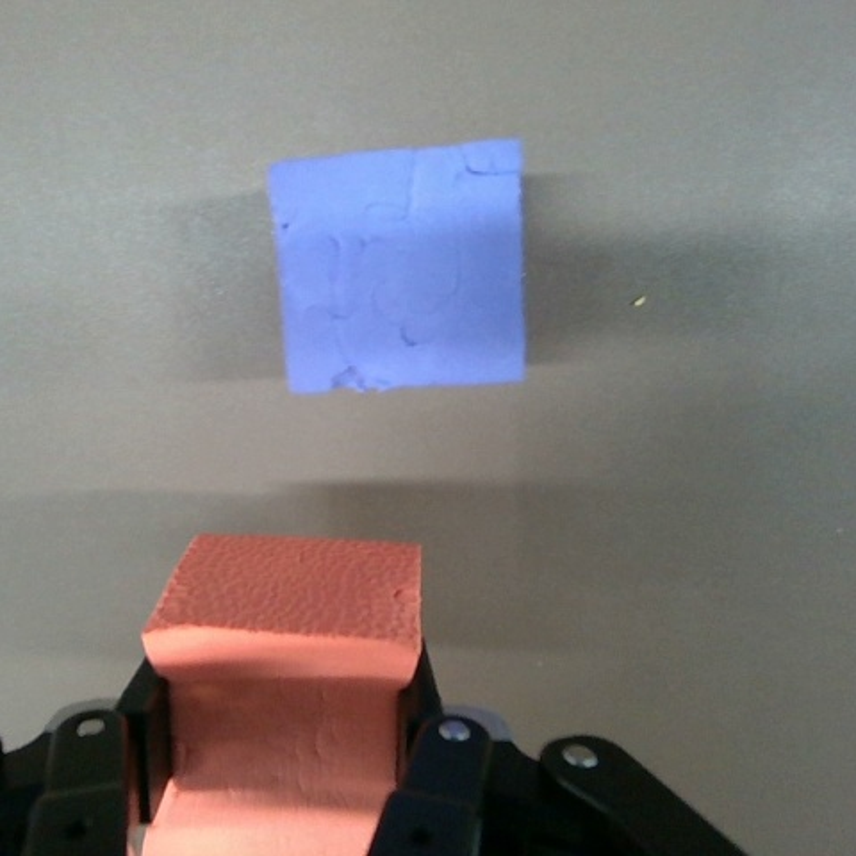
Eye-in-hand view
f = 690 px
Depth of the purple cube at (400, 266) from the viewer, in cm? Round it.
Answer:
17 cm
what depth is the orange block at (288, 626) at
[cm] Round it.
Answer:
14 cm
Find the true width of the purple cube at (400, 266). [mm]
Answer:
60 mm
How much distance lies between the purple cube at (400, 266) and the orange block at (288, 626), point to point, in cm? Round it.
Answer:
9 cm
